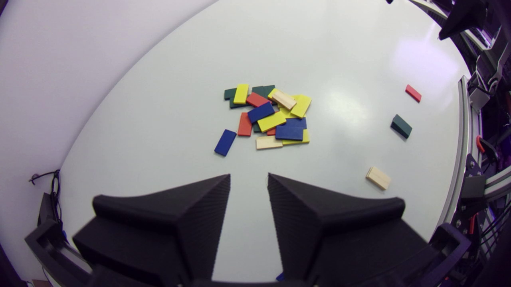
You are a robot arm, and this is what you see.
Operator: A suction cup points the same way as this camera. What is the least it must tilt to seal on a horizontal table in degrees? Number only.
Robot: 24
